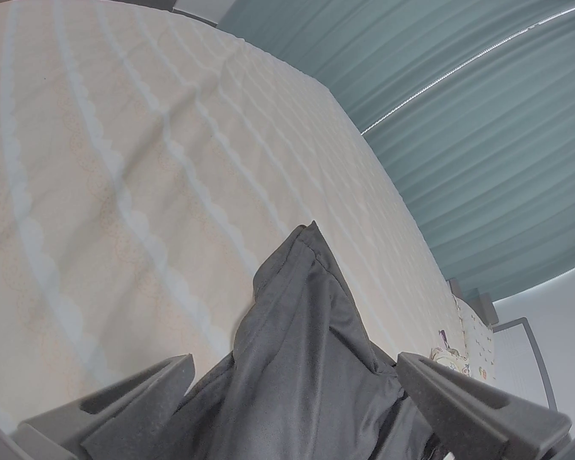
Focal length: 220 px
### Answer this for the image: the surface at 425,213 closer to the camera than the surface at 369,238?
No

### Check whether the distance from the camera to the surface at 256,148 exceeds 6.9 inches.
Yes

### Please report the distance between the lens and the surface at 438,353. Give it in inches.
17.8 inches

### Say the depth of the surface at 388,284. Give it in inches.
17.4 inches

### depth of the surface at 297,168
Give it in inches.
14.7 inches

### Estimate how far from the lens the surface at 329,103 is. Give it in inches.
36.8 inches

